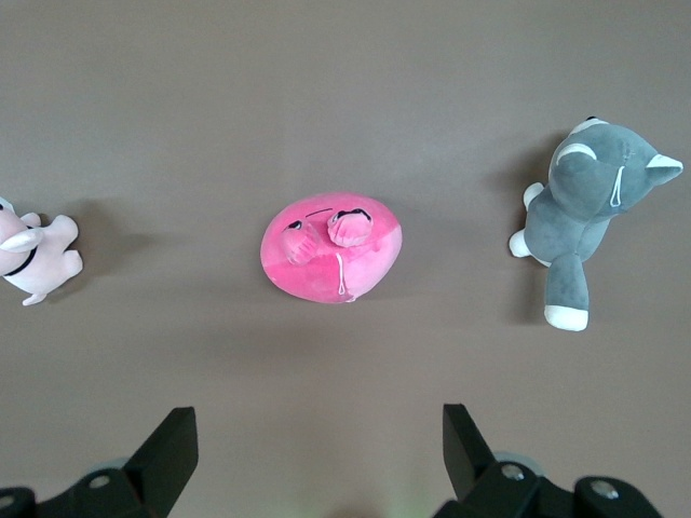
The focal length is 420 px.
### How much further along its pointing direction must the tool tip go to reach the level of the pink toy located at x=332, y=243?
Around 33.0 cm forward.

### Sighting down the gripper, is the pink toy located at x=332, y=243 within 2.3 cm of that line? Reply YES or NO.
NO.

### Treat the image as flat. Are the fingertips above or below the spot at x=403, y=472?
The fingertips appear above the spot at x=403, y=472 in the image.

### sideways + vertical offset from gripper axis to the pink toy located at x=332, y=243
Shift 0.5 cm left and 4.2 cm up.

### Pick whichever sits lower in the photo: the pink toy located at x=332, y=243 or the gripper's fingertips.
The gripper's fingertips are lower in the photo.

